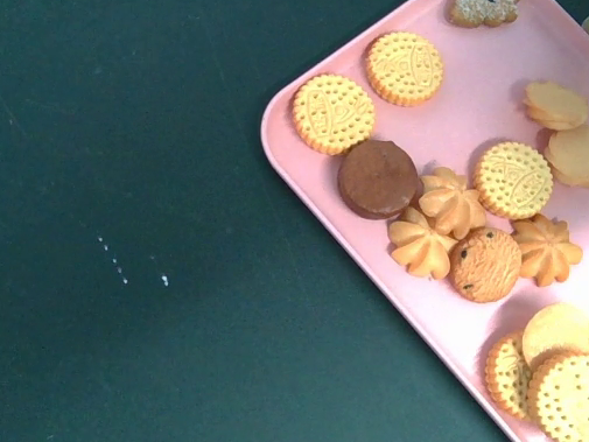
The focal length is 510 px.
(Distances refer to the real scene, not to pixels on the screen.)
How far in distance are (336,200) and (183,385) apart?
129mm

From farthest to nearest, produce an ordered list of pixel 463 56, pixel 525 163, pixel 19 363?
1. pixel 463 56
2. pixel 525 163
3. pixel 19 363

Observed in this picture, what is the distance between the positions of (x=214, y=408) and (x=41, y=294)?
0.107 meters

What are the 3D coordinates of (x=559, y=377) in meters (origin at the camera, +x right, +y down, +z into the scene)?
(0.135, 0.080, 0.249)

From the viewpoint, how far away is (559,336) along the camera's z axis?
0.854ft

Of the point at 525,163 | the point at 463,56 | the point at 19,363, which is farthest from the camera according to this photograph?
the point at 463,56

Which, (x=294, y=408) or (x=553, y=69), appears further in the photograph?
(x=553, y=69)

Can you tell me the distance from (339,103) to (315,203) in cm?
6.0

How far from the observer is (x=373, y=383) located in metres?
0.267

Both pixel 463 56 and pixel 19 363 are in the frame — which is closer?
pixel 19 363

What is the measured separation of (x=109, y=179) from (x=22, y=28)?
0.350 ft

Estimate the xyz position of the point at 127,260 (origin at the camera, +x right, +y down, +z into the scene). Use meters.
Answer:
(-0.088, 0.021, 0.275)

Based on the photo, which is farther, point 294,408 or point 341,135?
point 341,135

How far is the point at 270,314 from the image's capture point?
0.273m

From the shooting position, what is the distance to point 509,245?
0.278 meters

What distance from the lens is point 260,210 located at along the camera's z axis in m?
0.287

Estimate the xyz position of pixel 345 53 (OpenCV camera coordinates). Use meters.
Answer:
(0.031, -0.100, 0.305)

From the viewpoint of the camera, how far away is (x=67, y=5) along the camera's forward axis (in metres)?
0.312

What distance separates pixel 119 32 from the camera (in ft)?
1.017

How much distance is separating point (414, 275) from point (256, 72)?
0.152m

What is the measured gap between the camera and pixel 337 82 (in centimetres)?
29.7

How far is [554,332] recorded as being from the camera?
26.1 centimetres

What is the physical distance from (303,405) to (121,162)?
165mm
